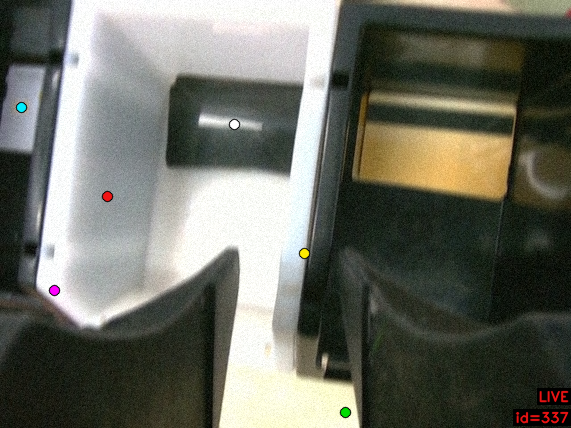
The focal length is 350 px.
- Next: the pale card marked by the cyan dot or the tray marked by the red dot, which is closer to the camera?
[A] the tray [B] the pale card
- [A] the tray
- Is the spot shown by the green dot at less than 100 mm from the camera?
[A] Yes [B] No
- [B] No
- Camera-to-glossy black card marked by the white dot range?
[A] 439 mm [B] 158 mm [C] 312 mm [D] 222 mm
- [D] 222 mm
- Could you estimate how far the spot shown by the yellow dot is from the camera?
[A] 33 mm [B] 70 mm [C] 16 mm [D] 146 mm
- [D] 146 mm
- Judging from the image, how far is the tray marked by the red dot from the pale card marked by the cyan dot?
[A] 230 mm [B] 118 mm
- [B] 118 mm
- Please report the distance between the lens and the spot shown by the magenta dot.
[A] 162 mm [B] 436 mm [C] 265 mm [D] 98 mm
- [A] 162 mm
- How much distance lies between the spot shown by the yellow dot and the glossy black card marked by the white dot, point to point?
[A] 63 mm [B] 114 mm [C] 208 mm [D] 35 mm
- [B] 114 mm
